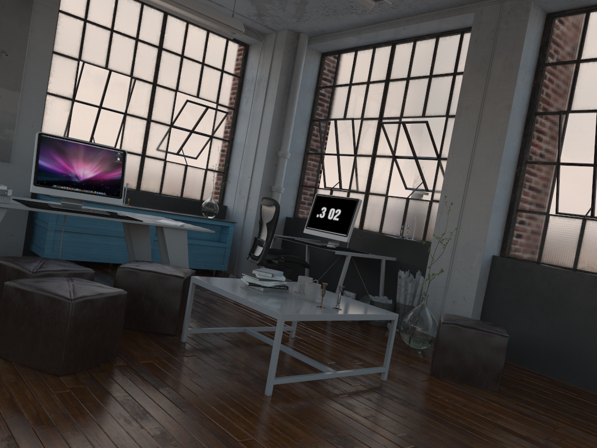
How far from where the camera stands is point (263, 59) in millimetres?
6938

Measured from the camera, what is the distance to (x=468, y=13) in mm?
5023

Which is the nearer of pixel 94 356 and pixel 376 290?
pixel 94 356

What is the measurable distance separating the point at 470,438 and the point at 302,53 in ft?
17.5

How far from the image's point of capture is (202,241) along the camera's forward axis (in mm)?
6386

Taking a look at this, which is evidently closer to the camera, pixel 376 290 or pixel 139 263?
pixel 139 263

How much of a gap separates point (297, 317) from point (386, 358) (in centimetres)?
90

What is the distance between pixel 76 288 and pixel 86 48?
4.23 m

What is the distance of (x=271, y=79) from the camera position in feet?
22.2

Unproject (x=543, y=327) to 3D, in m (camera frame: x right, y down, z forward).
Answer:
(2.07, 0.75, 4.37)

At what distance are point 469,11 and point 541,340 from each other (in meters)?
3.16

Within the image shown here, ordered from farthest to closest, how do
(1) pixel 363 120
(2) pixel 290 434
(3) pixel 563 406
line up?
(1) pixel 363 120, (3) pixel 563 406, (2) pixel 290 434

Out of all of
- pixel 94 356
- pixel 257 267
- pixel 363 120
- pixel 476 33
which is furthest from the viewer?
pixel 257 267

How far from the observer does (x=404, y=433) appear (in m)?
2.55

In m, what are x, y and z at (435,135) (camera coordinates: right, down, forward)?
(9.35, -7.06, 35.33)

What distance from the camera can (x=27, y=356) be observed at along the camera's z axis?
2549mm

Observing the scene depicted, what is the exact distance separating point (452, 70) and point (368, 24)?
120 centimetres

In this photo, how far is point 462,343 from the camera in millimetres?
3621

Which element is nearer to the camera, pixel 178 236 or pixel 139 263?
pixel 139 263

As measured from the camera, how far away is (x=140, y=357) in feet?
9.82

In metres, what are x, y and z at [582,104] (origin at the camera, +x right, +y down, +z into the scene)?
(2.45, -1.16, 4.46)

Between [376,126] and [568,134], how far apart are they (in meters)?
2.29

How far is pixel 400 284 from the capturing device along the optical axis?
209 inches
